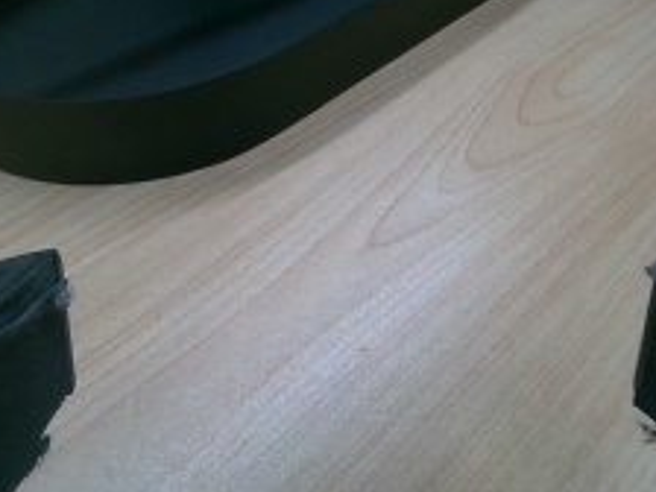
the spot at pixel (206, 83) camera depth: 7.1 in
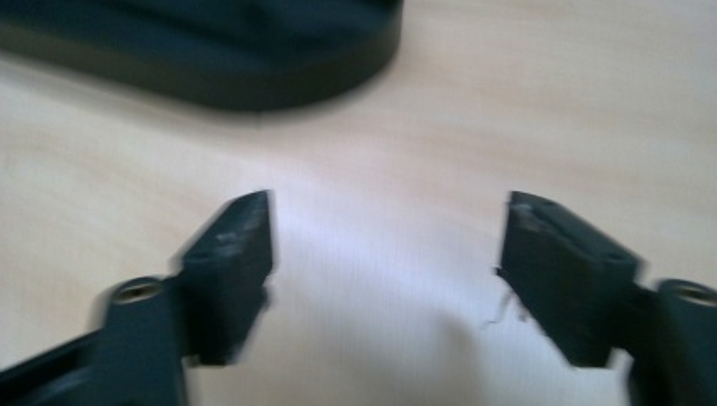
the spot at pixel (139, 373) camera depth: 1.9 in
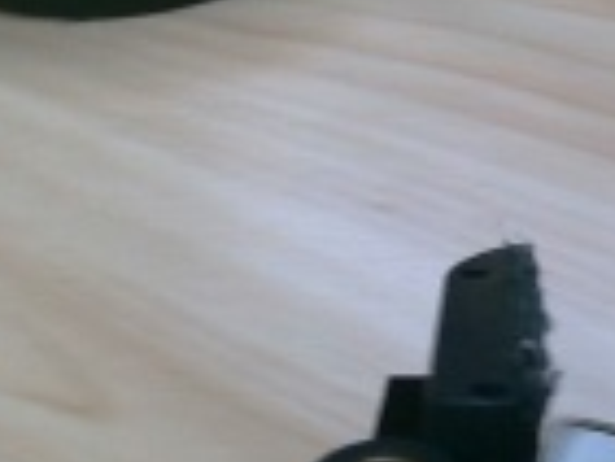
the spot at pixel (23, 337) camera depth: 7.0 in
